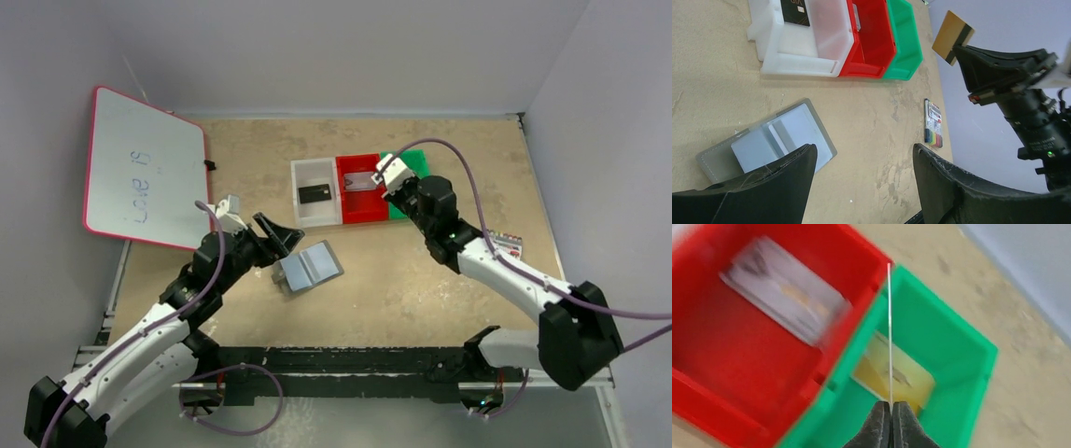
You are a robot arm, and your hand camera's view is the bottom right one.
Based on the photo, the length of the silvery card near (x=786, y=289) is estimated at 0.09m.
